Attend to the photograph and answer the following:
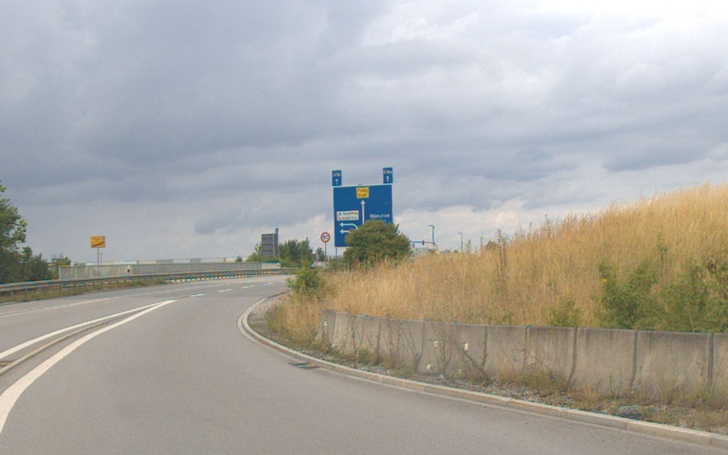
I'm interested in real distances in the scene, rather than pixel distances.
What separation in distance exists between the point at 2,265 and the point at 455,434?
169 ft

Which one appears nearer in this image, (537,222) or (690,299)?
(690,299)

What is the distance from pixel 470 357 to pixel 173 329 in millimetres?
16659

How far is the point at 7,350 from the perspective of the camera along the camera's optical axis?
2325cm

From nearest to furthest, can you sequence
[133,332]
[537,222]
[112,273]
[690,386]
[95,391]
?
[690,386]
[95,391]
[537,222]
[133,332]
[112,273]

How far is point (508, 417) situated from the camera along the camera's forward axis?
10.9m

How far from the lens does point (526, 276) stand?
1989 cm

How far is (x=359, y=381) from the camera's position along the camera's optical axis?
50.9ft

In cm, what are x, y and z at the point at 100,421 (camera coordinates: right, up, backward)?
(-285, -199, -1109)

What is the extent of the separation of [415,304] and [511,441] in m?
10.6

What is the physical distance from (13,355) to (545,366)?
13.0 metres

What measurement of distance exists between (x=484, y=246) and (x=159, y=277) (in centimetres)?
4974

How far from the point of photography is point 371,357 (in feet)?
59.1

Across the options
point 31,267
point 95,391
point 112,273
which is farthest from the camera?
point 112,273

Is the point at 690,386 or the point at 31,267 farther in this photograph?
the point at 31,267

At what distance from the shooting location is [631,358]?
39.1ft

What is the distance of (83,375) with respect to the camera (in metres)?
17.0

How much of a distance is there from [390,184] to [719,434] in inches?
2075

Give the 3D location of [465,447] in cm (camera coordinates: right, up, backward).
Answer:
(86, -180, -893)

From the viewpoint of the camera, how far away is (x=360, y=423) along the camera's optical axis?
10.6 metres

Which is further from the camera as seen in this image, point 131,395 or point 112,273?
point 112,273

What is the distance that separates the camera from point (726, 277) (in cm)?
1358

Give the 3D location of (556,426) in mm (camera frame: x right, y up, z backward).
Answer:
(1852, -1837, -10097)
